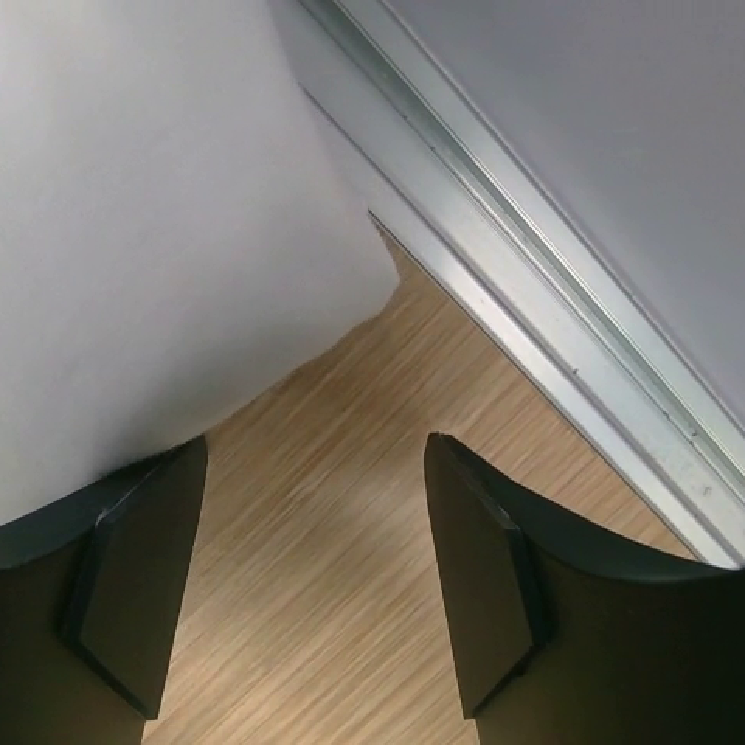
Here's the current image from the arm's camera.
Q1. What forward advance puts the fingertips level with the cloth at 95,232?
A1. 1.5 inches or so.

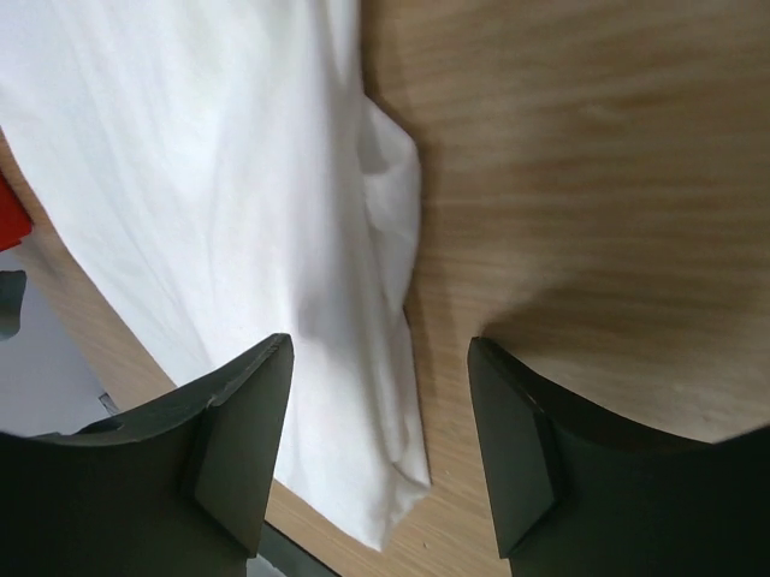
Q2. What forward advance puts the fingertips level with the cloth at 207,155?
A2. 1.7 inches or so.

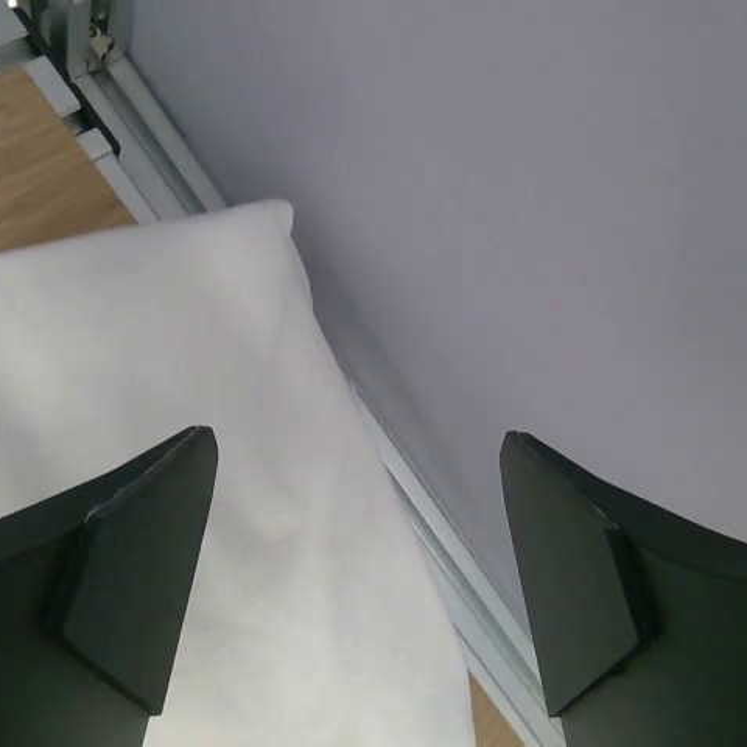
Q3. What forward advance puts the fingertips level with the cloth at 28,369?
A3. 1.5 inches or so.

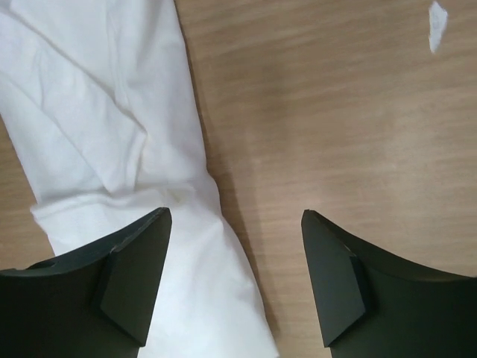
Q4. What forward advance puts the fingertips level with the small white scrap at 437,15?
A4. 4.5 inches or so.

